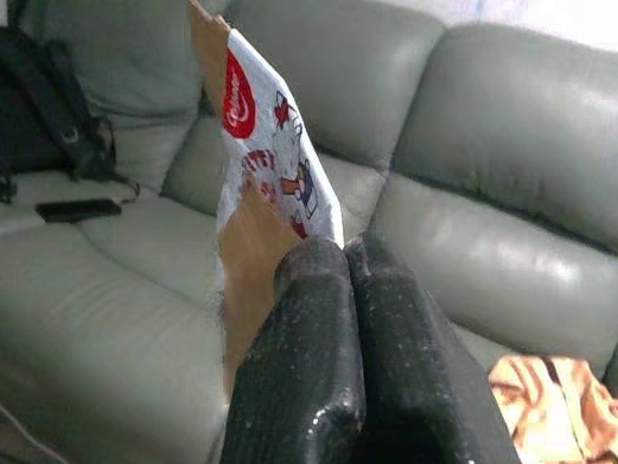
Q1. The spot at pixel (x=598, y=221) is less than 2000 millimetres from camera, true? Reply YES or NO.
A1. YES

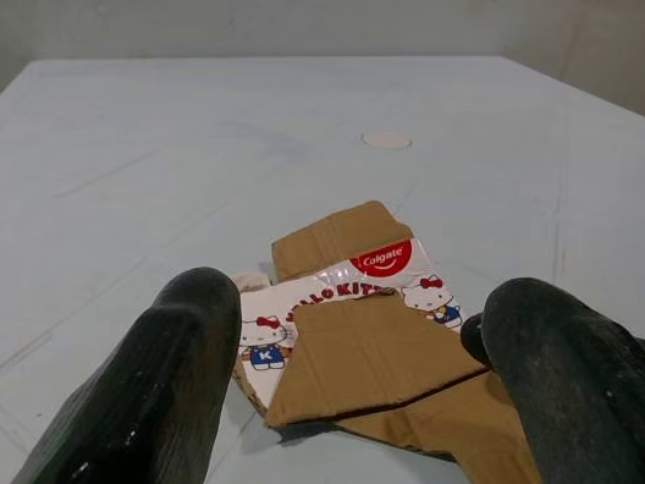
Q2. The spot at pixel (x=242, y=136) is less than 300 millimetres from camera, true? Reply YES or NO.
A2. NO

